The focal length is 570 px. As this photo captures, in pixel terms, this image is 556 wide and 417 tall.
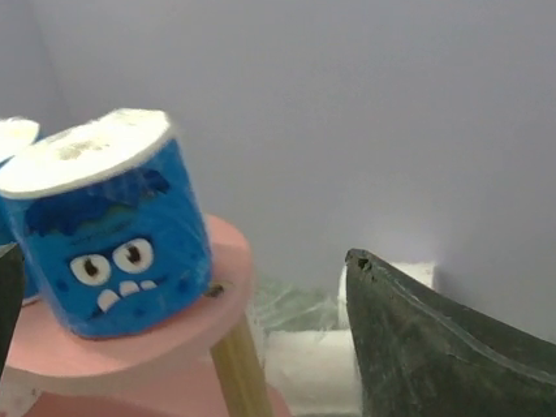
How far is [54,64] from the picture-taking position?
0.95 metres

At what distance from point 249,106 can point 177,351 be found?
54.2 centimetres

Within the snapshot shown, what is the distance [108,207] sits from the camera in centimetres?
28.0

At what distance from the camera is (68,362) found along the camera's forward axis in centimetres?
30.5

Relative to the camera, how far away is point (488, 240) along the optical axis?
72.9 cm

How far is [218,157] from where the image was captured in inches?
34.68

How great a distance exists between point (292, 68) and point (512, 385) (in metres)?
0.69

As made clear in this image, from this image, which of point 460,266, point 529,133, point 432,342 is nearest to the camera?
point 432,342

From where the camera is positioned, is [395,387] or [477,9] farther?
[477,9]

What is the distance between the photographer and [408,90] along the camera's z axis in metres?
0.67

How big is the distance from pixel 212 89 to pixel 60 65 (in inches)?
13.00

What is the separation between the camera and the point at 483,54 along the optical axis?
2.013 feet

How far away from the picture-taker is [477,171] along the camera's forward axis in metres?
0.69

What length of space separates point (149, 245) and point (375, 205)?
52.8 cm

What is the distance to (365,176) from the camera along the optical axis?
767 mm

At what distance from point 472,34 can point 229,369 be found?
17.36 inches

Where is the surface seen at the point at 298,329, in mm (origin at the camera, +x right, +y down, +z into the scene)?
(26, 174, 839)

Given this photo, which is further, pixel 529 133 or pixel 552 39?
pixel 529 133

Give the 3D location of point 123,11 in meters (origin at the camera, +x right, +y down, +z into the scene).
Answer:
(-0.234, -0.297, 0.818)

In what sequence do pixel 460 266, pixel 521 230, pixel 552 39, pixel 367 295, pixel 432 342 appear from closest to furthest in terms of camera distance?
pixel 432 342
pixel 367 295
pixel 552 39
pixel 521 230
pixel 460 266

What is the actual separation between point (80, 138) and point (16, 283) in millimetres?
207

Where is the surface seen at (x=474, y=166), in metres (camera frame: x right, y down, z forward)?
(0.223, -0.050, 0.685)

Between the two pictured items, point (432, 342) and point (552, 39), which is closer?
point (432, 342)
